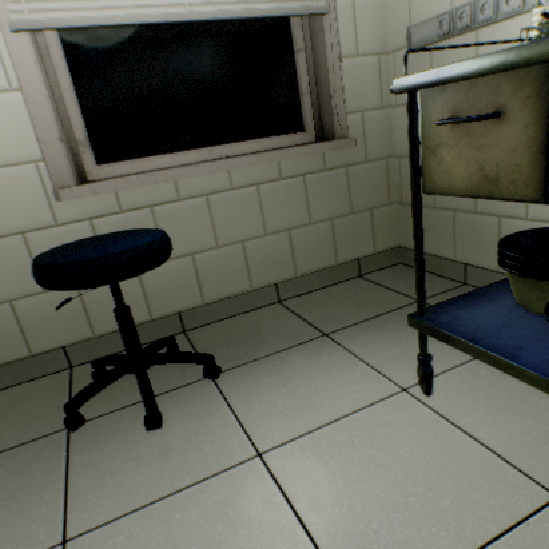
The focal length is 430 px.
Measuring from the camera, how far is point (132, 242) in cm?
132

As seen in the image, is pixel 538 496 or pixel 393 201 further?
pixel 393 201

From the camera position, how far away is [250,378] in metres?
1.55

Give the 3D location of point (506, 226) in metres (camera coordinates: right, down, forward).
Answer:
(0.98, -0.20, 1.77)

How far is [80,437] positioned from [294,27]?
1.96 m

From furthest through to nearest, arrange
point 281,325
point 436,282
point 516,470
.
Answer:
1. point 436,282
2. point 281,325
3. point 516,470

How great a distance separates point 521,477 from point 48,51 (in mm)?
2083

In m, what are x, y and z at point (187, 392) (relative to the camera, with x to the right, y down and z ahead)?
(-0.31, 0.43, 1.54)

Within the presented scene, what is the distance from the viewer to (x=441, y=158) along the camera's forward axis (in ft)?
3.29

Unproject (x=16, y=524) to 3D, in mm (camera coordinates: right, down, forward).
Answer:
(-648, 632, 1079)

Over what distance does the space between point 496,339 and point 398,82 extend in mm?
665

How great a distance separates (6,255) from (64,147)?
48 cm

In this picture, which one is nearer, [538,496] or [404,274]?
[538,496]

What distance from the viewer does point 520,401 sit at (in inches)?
47.1

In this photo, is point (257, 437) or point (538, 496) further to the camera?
point (257, 437)

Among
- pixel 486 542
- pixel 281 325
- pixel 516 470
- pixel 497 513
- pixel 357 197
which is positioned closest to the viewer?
pixel 486 542

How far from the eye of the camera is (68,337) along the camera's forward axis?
1862 millimetres

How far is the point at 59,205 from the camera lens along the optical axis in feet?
5.70

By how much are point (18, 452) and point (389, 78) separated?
2254mm

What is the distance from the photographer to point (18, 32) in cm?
155

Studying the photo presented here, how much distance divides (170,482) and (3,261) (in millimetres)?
1144

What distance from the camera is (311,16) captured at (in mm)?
2028

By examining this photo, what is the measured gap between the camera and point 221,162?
6.06ft
